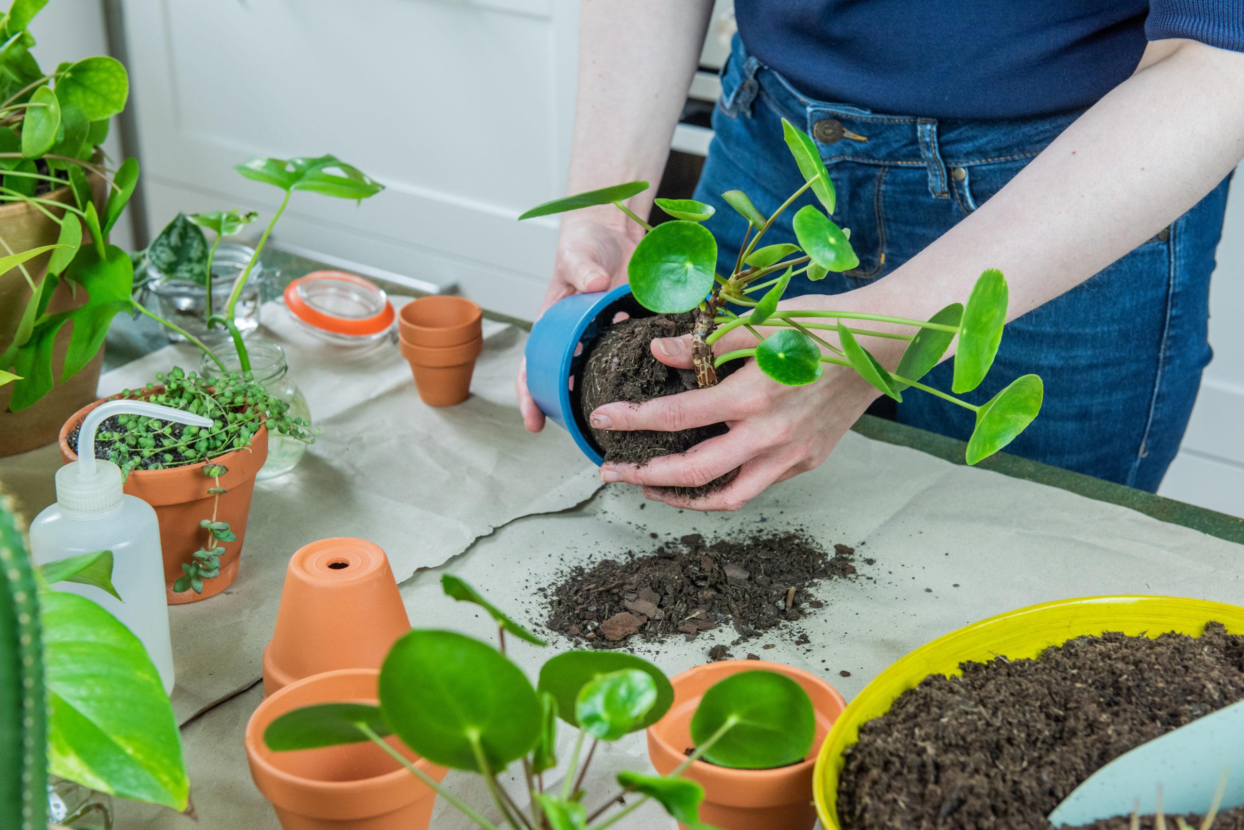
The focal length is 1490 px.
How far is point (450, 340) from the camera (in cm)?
110.4
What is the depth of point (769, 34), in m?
1.107
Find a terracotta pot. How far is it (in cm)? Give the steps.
Position in the image: (192, 507)
Edges: (82, 408), (239, 550)
Apparent size = sqrt((239 - 82)**2 + (550 - 408)**2) = 212 px
True size ~ 12.6 cm
Depth = focal length * true size / apparent size = 1490 * 12.6 / 212 = 88.6 cm
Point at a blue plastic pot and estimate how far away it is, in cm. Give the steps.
Position in the image: (565, 361)
Edges: (555, 423), (587, 295)
Apparent size = sqrt((587 - 555)**2 + (423 - 295)**2) = 132 px
True size ~ 8.5 cm
Depth = focal length * true size / apparent size = 1490 * 8.5 / 132 = 95.9 cm
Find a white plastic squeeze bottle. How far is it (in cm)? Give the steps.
Position in the image: (114, 532)
Edges: (90, 413), (167, 691)
Apparent size = sqrt((167 - 90)**2 + (691 - 413)**2) = 288 px
True size ~ 14.9 cm
Depth = focal length * true size / apparent size = 1490 * 14.9 / 288 = 77.1 cm
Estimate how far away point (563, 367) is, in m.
0.931
